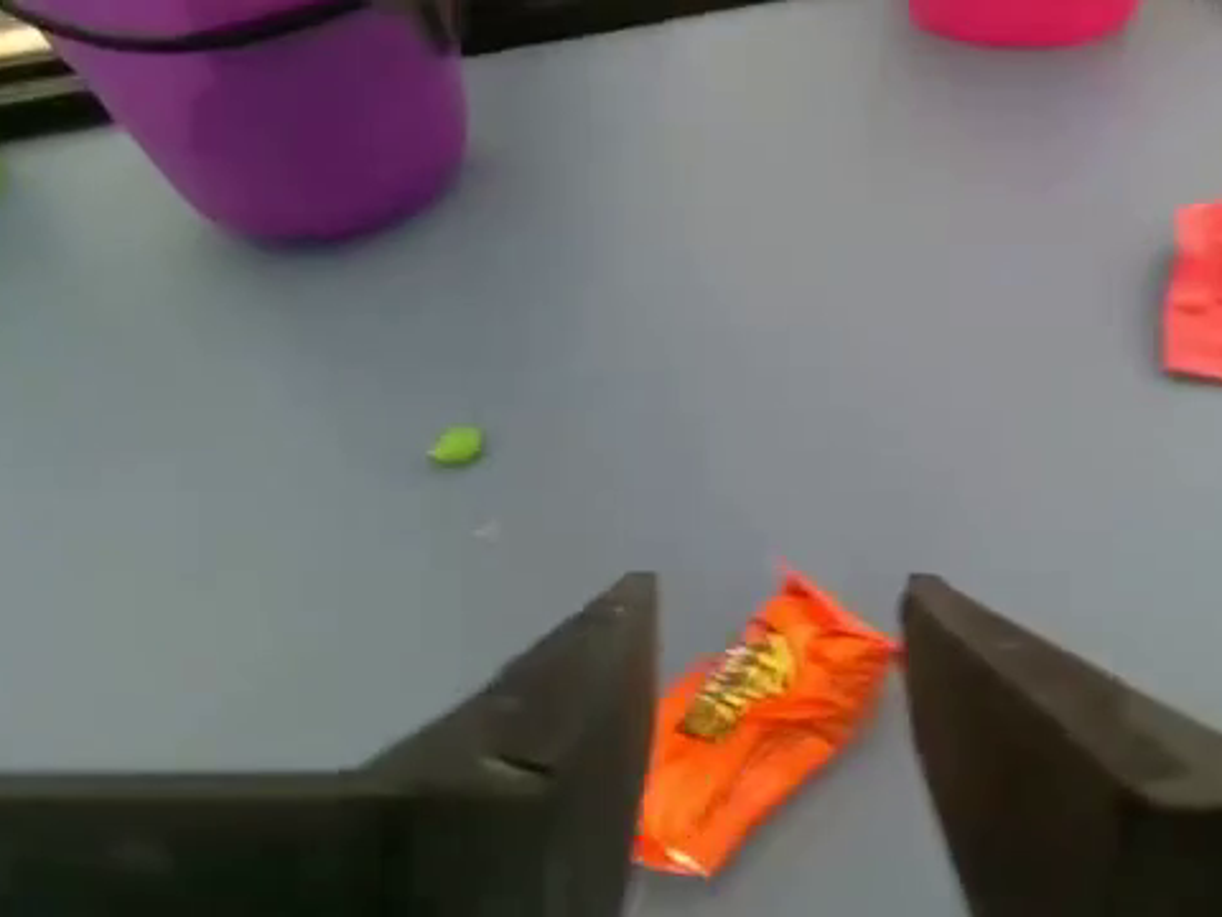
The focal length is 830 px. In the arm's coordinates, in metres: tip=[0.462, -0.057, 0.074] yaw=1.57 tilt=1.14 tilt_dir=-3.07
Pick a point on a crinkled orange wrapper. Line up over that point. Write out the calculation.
Crinkled orange wrapper: pixel (765, 711)
Going straight down, the gripper lands at: (820, 826)
Gap right in the picture ≈ -0.009 m
Gap up in the picture ≈ 0.018 m
Picture right, in the arm's axes = (cos(yaw), sin(yaw)) = (cos(1.57), sin(1.57)) = (0.001, 1.000)
Picture up, in the arm's axes = (-sin(yaw), cos(yaw)) = (-1.000, 0.001)
Move = gap right × picture right + gap up × picture up = -0.009 × (0.001, 1.000) + 0.018 × (-1.000, 0.001) = (-0.018, -0.009) m
Target = tip + move = (0.462, -0.057) + (-0.018, -0.009) = (0.444, -0.066) m
Distance to move = √((-0.018)² + (-0.009)²) = 0.02012 m
Lined up already (within 0.02 m)? 0.02012 ≥ 0.02, so no
